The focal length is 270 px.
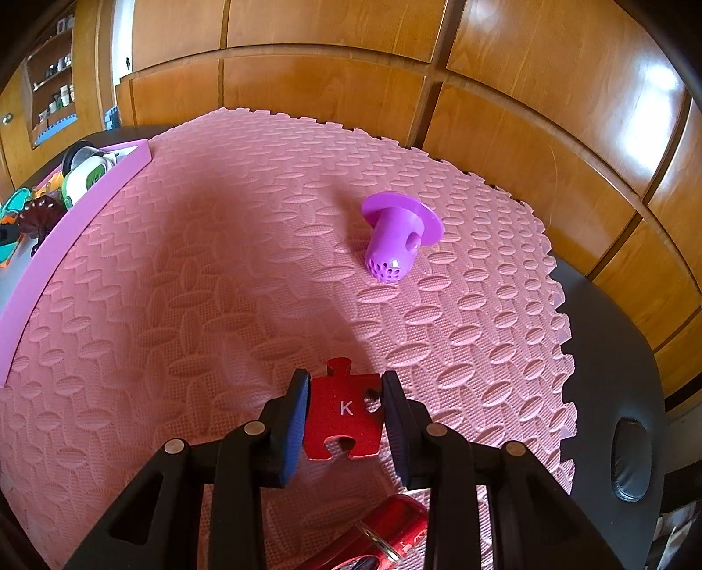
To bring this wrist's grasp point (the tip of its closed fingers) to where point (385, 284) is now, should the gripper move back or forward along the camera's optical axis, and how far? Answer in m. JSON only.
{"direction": "forward", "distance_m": 0.045}

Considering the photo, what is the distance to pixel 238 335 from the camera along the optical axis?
0.136 m

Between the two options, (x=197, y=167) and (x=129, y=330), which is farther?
(x=197, y=167)

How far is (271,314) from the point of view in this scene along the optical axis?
0.484 ft

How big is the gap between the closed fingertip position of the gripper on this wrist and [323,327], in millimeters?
34

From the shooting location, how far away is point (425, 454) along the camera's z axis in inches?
2.73

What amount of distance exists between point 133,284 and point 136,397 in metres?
0.078

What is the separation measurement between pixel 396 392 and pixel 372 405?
0.063 ft

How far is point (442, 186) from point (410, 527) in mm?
316

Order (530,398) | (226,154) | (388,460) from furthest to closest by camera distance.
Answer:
(226,154) > (530,398) > (388,460)

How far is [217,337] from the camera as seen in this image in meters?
0.133

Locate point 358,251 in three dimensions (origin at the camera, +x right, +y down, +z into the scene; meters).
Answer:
(0.009, -0.038, 0.188)

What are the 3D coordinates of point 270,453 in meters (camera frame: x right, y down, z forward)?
(-0.022, 0.043, 0.069)

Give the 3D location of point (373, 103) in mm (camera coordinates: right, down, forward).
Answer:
(41, -297, 313)

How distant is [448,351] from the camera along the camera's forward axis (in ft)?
0.499

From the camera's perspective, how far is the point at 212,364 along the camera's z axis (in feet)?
0.407

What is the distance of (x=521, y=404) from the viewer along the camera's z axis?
0.138m

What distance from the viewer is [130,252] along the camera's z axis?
15.3cm

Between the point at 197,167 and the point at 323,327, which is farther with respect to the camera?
the point at 197,167

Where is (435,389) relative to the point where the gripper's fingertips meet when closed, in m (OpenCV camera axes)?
(0.048, 0.009, 0.007)

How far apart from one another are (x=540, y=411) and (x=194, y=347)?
0.711 ft

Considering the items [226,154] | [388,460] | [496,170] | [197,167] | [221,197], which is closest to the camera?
[388,460]

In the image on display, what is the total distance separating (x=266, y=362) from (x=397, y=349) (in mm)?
71

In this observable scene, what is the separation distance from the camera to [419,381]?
0.453 ft

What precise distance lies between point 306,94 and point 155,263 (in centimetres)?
36.3

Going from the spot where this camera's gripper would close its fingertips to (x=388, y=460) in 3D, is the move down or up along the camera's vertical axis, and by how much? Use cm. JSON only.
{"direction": "down", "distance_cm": 3.6}

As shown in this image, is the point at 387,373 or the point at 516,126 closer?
the point at 387,373
